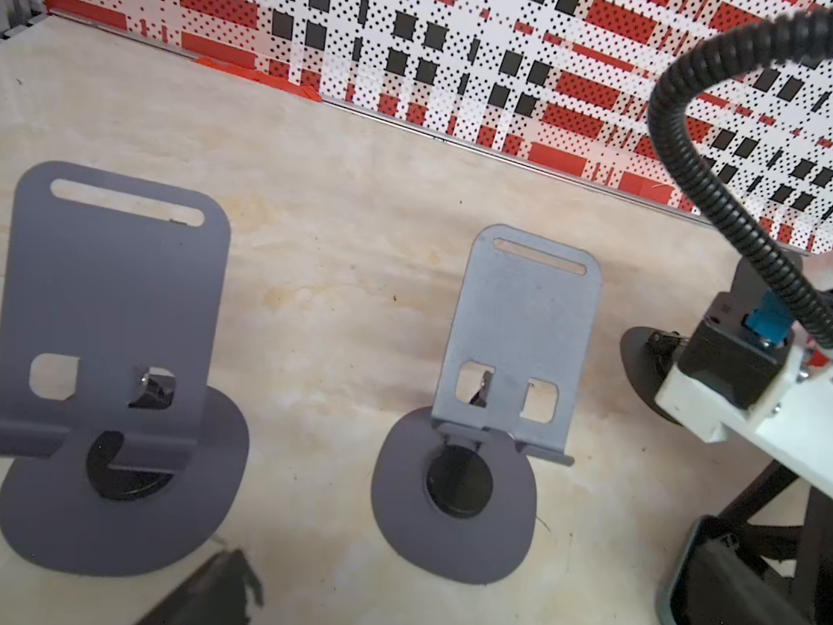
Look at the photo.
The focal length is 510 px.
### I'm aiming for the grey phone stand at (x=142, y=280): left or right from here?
Looks like left.

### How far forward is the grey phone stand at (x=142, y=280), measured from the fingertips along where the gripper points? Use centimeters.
Roughly 8.6 cm ahead of the tips.

